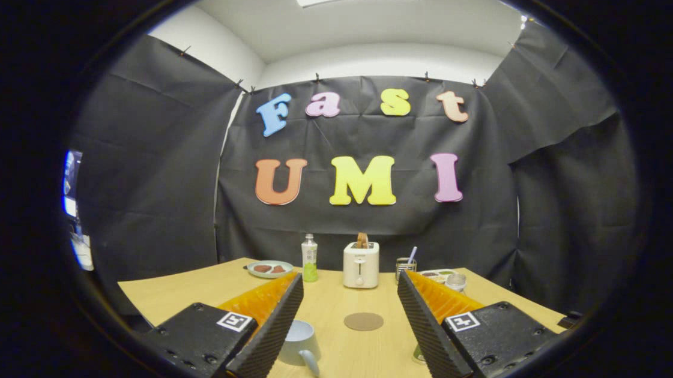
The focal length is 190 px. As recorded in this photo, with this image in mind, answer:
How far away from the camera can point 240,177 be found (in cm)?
110.0

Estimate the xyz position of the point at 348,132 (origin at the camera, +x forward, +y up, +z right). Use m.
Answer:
(1.072, 0.376, 0.064)

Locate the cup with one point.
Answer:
[300,344]

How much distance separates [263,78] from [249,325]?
2477 millimetres

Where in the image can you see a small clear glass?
(455, 282)

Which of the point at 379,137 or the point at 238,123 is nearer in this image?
the point at 379,137

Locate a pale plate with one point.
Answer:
(269, 269)

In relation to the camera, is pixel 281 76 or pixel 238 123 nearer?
pixel 238 123

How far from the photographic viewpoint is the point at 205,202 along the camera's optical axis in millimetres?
990

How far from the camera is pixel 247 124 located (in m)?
1.229

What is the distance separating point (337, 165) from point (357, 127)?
29.1cm

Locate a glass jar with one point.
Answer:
(403, 265)

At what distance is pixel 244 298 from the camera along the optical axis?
0.299 ft

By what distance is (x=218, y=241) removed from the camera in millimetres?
1023

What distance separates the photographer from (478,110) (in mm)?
879

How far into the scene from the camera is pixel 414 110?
104.0cm

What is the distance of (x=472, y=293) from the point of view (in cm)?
41.4

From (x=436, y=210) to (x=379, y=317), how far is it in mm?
680

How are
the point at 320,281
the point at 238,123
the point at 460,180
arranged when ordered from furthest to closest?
the point at 238,123 > the point at 460,180 > the point at 320,281

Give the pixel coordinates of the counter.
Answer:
(174, 294)

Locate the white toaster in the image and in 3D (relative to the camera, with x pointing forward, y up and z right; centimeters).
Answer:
[361,264], at (60.4, -29.4, 7.9)

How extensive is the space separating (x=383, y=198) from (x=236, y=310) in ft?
3.037

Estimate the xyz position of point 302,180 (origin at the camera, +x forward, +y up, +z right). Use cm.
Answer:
(104.8, 5.5, -18.4)
